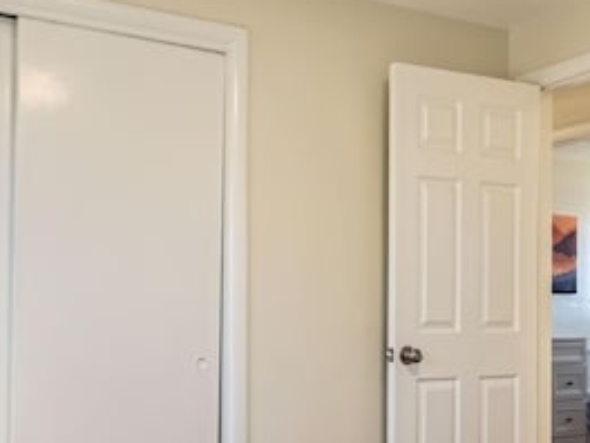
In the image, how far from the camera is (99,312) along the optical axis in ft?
7.08

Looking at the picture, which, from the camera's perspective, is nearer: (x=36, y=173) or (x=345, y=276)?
(x=36, y=173)

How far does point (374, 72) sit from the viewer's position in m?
2.93

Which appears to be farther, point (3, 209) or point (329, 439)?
point (329, 439)

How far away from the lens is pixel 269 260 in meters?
2.55

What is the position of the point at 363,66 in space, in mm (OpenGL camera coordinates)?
(229, 577, -2897)

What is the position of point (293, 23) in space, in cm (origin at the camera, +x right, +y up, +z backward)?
(-3, 71, -272)

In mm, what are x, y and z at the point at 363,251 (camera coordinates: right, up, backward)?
(242, -126, -2813)

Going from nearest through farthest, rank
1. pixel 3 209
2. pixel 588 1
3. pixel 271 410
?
1. pixel 3 209
2. pixel 271 410
3. pixel 588 1

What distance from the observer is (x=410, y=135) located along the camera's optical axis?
9.25 feet

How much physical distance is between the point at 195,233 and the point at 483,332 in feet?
4.10

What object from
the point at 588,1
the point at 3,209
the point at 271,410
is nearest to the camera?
the point at 3,209

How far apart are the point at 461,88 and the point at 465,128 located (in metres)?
0.15

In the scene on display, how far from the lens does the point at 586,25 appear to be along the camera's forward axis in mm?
3080

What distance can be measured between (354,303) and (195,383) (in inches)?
28.9

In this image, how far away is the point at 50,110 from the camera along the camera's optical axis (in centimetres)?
214

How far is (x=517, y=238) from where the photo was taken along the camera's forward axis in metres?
3.06

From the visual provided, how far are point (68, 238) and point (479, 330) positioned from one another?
1661 mm

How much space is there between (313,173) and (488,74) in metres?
1.01

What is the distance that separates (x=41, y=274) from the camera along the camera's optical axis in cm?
206

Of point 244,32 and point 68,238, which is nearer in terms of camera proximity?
point 68,238

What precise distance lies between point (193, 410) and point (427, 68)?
1.60 m

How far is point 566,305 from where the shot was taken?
6158 mm
